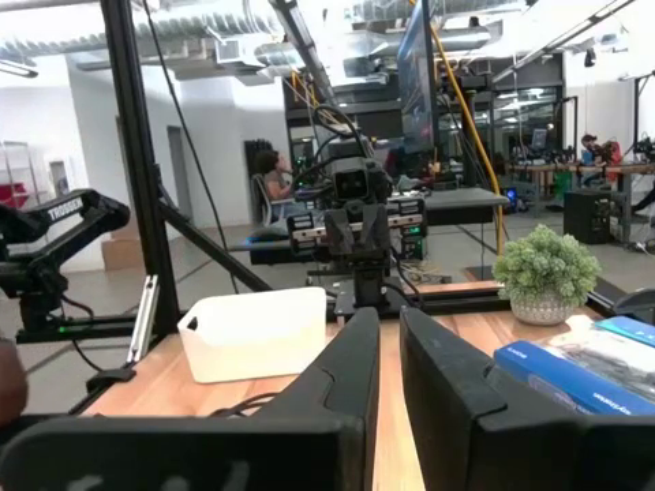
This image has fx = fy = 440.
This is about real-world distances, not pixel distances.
- pixel (21, 222) / pixel (138, 396) distance: 0.40 metres
- distance between pixel (113, 390) and pixel (4, 128): 5.37 metres
- depth of pixel (113, 390): 0.60 metres
- further back: pixel (83, 180) or pixel (21, 222): Pixel (83, 180)
- pixel (126, 296) z distance from camera: 4.37 metres
- Euclidean distance pixel (126, 296) to pixel (197, 108): 2.32 metres
- pixel (197, 108) observed depth: 5.24 metres
